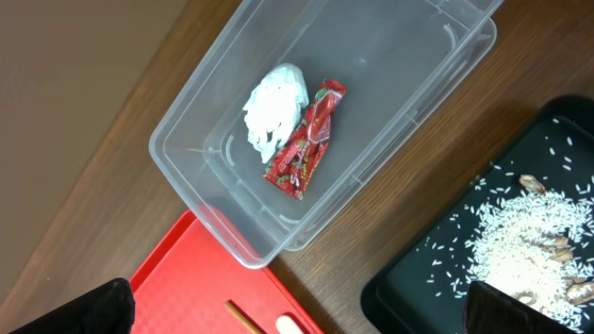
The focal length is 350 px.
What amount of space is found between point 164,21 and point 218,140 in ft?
0.62

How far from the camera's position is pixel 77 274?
1.799ft

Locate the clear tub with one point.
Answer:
(386, 98)

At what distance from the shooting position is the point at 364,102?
0.38 meters

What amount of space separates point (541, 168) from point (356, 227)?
0.18 meters

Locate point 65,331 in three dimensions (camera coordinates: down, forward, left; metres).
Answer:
(0.033, 0.068, 0.046)

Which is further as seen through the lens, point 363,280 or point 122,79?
point 122,79

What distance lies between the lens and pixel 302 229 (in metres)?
0.31

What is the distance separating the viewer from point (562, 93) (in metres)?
0.31

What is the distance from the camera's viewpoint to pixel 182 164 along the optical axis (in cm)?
38.0

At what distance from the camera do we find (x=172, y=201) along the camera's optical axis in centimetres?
48.0

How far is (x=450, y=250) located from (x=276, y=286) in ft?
0.65

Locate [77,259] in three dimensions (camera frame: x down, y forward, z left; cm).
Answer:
(14.8, 54.9, 35.3)

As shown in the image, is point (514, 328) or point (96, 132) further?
point (96, 132)

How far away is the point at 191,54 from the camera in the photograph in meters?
0.47

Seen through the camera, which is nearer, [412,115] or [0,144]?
[412,115]

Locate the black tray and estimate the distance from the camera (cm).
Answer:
(408, 289), 35.5 cm

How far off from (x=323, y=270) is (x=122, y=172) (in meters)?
0.34

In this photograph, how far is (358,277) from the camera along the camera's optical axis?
0.38 meters
